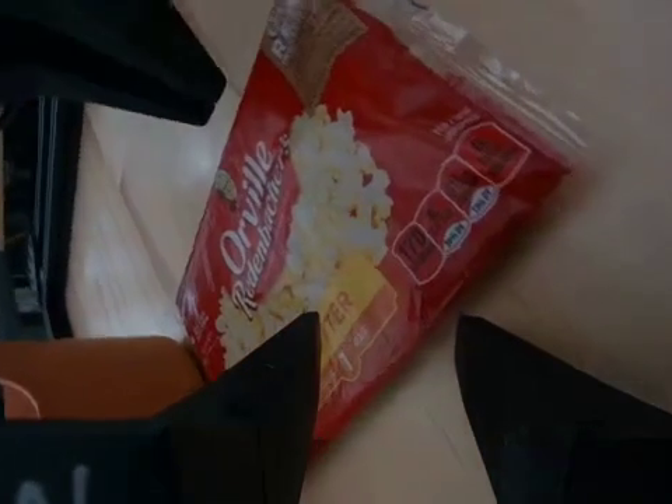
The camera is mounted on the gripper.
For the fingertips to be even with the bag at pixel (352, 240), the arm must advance 1.8cm.
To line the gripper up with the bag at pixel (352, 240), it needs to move 1.1cm to the left.
